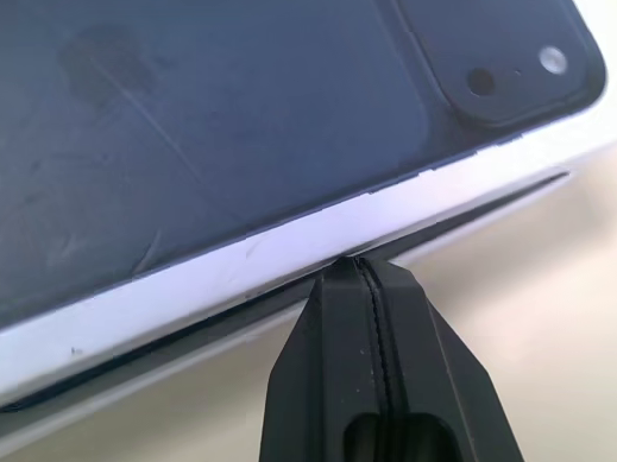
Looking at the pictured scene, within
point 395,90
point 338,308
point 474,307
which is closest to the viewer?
point 338,308

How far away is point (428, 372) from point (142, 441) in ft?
0.26

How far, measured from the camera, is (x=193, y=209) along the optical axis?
8.8 centimetres

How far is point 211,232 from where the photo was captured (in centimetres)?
8.7

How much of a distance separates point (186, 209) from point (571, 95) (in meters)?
0.09

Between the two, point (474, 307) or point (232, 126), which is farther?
point (474, 307)

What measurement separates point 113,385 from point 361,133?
0.231ft

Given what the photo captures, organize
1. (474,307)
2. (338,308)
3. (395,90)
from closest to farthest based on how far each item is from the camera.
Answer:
(338,308), (395,90), (474,307)

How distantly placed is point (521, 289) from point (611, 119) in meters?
0.05

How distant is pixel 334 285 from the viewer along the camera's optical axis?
0.08 meters

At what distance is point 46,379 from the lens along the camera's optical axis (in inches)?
2.90

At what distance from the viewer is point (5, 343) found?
73mm

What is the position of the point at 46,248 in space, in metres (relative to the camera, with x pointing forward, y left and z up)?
(0.082, 0.046, -0.003)

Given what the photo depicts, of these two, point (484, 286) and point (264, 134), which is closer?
point (264, 134)

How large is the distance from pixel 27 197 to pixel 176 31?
0.140 feet

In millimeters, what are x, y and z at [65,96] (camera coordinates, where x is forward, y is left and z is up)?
(88, 45, 25)

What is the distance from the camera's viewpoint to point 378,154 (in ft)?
0.32

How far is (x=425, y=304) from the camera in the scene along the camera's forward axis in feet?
0.24

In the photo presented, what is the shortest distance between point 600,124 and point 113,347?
0.12m

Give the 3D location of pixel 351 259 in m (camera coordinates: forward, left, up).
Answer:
(0.088, -0.008, -0.005)

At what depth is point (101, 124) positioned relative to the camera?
8.8 centimetres

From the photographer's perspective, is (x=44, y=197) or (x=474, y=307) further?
(x=474, y=307)

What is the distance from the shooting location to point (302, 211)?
91mm
